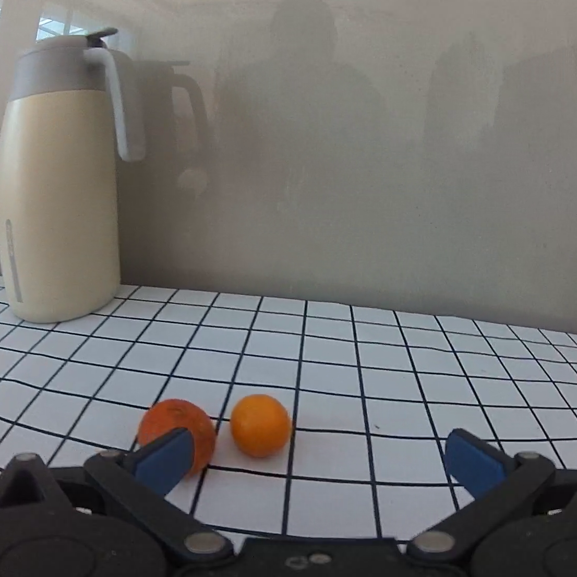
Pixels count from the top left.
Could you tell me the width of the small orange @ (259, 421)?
3.3 centimeters

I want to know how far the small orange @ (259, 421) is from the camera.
20.4 centimeters

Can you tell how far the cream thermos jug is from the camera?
23.2 centimeters

